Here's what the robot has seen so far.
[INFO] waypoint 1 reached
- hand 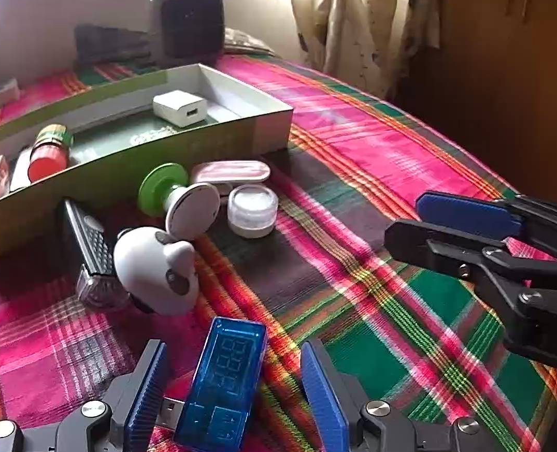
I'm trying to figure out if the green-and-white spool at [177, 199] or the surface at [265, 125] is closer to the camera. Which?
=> The green-and-white spool at [177, 199] sits closer.
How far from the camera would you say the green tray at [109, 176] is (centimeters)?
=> 16.4 cm.
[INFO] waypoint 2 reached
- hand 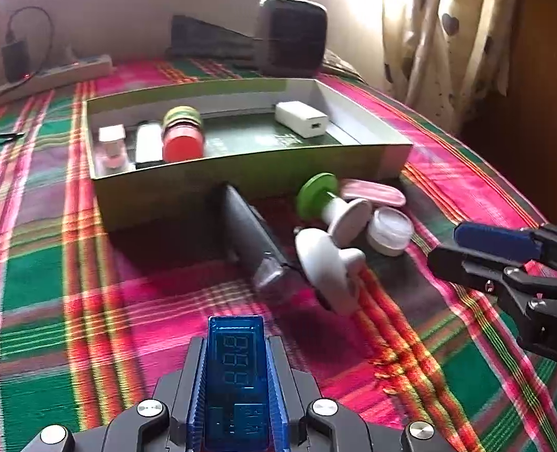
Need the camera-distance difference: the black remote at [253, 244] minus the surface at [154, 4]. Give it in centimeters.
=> Estimated -30.9 cm.
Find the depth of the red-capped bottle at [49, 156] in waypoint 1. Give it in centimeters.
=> Depth: 16.6 cm.
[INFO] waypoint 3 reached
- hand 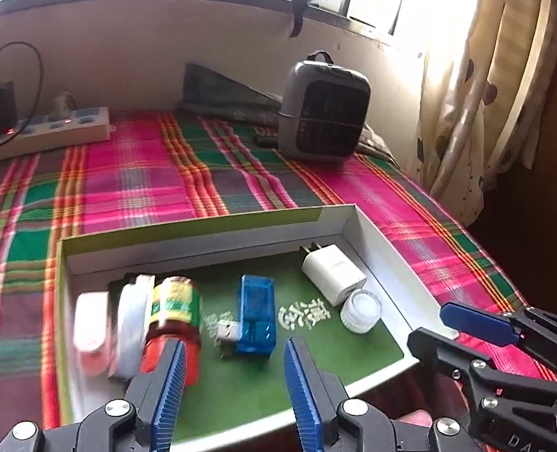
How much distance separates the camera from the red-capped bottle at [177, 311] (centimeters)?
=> Estimated at 15.7 cm.
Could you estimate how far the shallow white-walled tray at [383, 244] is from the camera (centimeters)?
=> Its depth is about 25.7 cm.
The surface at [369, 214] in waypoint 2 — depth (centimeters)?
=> 18.3 cm from the camera.
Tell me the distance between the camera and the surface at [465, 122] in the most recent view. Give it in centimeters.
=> About 50.7 cm.
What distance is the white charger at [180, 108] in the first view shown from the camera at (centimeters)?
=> About 24.8 cm.
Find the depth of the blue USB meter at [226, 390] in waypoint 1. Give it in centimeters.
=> 9.9 cm.
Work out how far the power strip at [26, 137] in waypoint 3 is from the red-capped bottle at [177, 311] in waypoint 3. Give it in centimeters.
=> Roughly 33.2 cm.
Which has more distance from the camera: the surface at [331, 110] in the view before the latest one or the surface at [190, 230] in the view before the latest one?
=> I'd go with the surface at [331, 110] in the view before the latest one.
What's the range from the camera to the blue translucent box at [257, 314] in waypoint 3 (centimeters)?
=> Roughly 18.9 cm from the viewpoint.
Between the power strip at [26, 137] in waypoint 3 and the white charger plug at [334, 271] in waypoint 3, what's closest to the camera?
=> It looks like the white charger plug is nearer.
